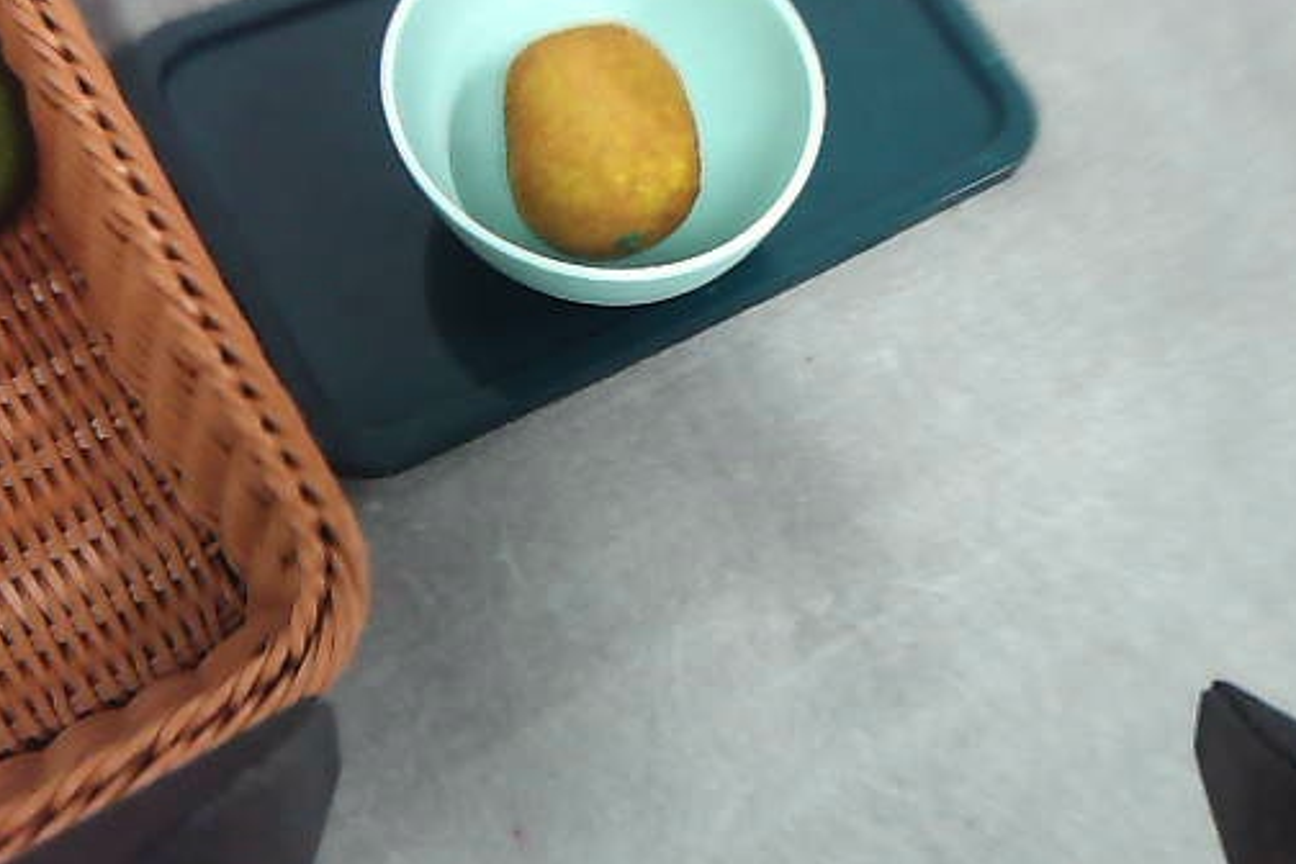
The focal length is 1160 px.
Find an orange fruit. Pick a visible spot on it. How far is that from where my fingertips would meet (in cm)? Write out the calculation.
Where the fingertips would meet: at (782, 722), depth ≈ 12.3 cm
Orange fruit: at (603, 137), depth ≈ 33.0 cm
Ahead = object depth - fingertip depth = 33.0 - 12.3 = 20.7 cm
Right of the fingertips ≈ -4.9 cm
Down from the fingertips ≈ -11.6 cm
Straight-line distance = √(ahead² + right² + down²) = √(20.7² + (-4.9)² + (-11.6)²) = 24.2 cm
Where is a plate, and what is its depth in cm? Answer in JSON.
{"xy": [934, 68], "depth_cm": 41.1}
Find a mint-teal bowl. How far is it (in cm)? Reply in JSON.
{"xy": [754, 3], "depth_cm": 35.2}
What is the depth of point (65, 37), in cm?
29.6
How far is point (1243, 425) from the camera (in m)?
0.384
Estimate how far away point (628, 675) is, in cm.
32.6
